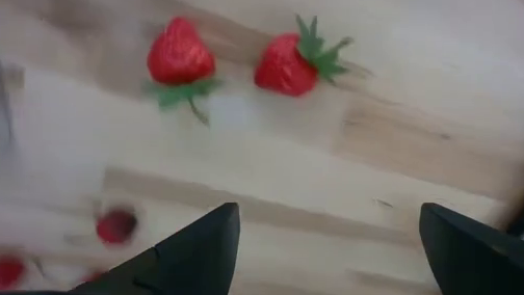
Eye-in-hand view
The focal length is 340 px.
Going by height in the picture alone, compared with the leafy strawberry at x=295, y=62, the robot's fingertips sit lower.
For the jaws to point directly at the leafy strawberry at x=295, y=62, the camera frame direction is up.
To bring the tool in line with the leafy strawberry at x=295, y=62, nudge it left.
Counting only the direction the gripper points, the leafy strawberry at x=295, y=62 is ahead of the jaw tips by 7 centimetres.
